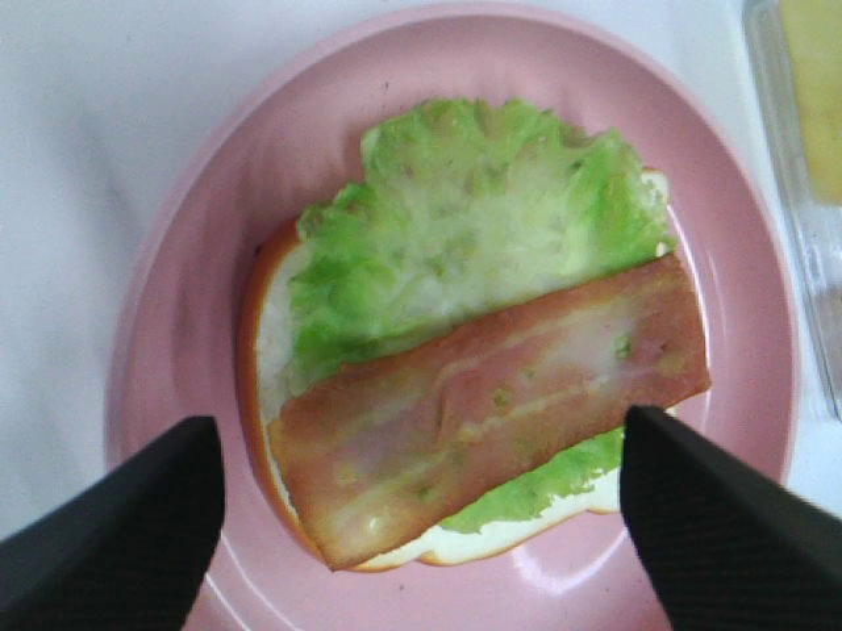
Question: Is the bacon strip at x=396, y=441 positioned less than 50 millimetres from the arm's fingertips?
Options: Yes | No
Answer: Yes

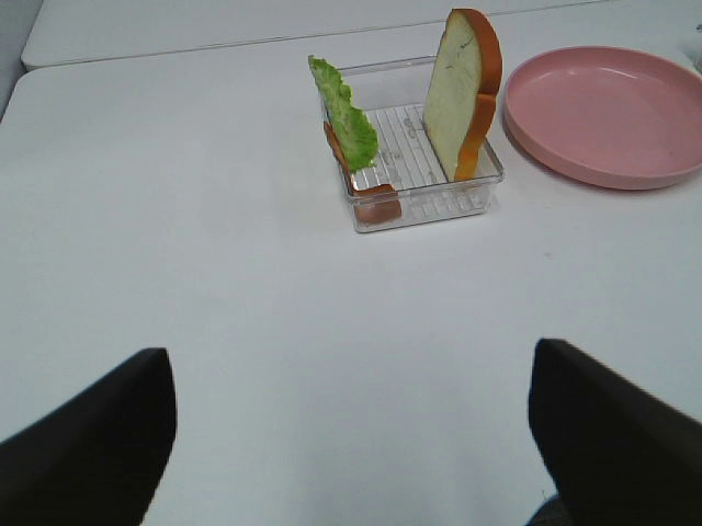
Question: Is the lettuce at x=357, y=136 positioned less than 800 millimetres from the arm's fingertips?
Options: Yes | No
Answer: Yes

